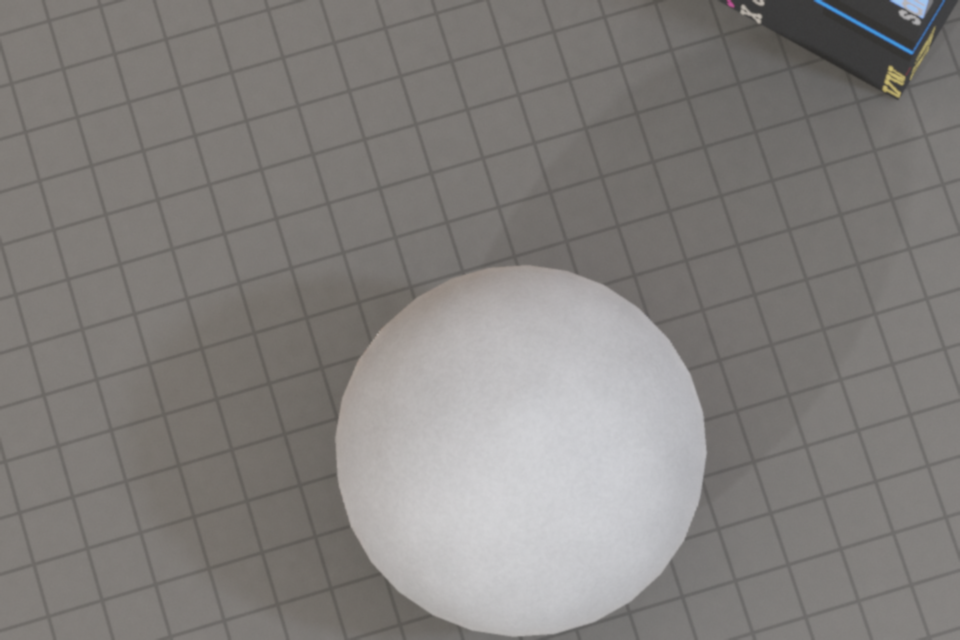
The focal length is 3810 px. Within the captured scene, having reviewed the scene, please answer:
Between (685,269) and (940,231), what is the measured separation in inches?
1.96

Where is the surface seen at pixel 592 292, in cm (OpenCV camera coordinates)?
(2.0, -0.5, 67.4)

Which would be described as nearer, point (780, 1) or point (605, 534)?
point (605, 534)

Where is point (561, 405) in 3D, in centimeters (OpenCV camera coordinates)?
(1.4, 1.5, 65.5)

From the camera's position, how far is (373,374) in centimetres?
67.1

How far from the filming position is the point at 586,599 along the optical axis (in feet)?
2.192

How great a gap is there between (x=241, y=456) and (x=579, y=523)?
90 mm

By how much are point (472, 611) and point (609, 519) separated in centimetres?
3.1

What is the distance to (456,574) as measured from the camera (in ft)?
2.176

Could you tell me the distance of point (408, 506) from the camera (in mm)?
661

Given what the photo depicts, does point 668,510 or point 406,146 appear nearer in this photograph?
point 668,510

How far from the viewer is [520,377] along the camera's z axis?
656mm

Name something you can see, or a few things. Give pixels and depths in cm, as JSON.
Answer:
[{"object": "ball", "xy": [520, 451], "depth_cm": 65.3}]

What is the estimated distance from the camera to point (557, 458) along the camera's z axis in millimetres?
654

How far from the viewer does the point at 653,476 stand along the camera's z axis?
2.174 ft

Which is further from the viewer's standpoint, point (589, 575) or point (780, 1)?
point (780, 1)

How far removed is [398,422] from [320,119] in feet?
0.321

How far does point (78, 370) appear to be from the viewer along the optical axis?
72.6 cm
